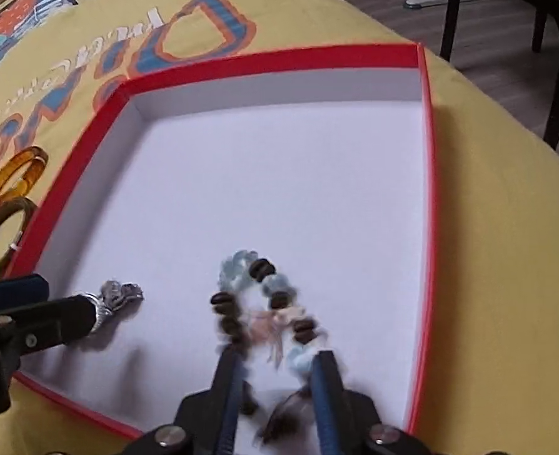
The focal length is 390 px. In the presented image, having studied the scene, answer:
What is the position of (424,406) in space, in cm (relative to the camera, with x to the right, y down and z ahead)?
(5.3, 6.4, 12.2)

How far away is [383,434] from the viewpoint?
0.240 ft

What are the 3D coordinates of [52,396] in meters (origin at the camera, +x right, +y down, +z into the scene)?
(-0.096, 0.069, 0.130)

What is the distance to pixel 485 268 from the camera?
0.148 m

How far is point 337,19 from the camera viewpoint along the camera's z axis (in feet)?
1.093

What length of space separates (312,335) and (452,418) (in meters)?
0.063

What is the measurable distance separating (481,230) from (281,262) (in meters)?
0.094

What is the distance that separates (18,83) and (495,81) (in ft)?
3.811

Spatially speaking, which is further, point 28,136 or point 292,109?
point 28,136

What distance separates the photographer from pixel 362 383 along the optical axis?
132 mm

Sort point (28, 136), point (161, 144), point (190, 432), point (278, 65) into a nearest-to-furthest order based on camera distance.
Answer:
point (190, 432) → point (278, 65) → point (161, 144) → point (28, 136)

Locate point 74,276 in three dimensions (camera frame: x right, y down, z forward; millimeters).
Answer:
(-123, 27, 205)

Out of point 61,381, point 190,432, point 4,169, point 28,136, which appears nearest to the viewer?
point 190,432

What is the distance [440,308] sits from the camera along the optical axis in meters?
0.143

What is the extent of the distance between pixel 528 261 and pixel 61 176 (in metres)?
0.255

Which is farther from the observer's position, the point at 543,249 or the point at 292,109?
the point at 292,109

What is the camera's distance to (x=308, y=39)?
0.998ft

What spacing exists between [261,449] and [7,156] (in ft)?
1.264

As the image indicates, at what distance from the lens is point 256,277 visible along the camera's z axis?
0.167m

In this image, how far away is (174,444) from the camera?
0.069 m

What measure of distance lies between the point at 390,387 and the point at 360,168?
0.108m

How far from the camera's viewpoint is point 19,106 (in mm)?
407

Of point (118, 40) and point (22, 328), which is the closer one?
point (22, 328)
